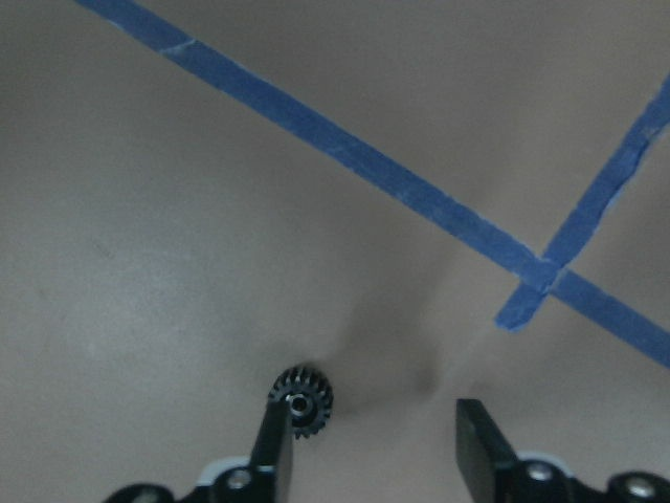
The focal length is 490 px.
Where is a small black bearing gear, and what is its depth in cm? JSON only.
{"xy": [304, 387], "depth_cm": 16.3}
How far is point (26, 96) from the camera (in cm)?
16.8
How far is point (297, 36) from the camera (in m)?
0.156
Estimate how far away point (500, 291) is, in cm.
16.1
